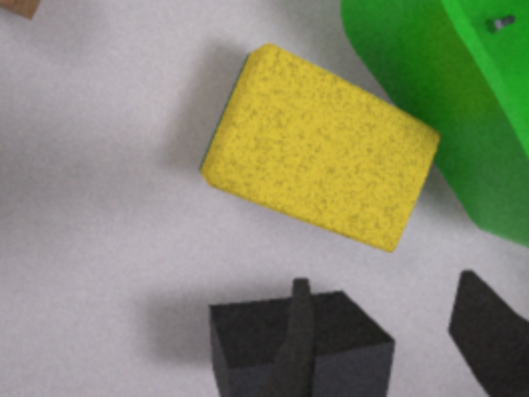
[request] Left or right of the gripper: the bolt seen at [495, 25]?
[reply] right
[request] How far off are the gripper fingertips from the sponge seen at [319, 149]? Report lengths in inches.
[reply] 3.5 in
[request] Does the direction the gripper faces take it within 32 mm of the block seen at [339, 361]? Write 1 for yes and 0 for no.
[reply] 0
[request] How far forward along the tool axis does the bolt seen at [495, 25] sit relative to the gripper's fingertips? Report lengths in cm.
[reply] 14.7 cm
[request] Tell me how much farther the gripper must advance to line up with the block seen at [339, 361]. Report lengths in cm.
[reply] 4.9 cm
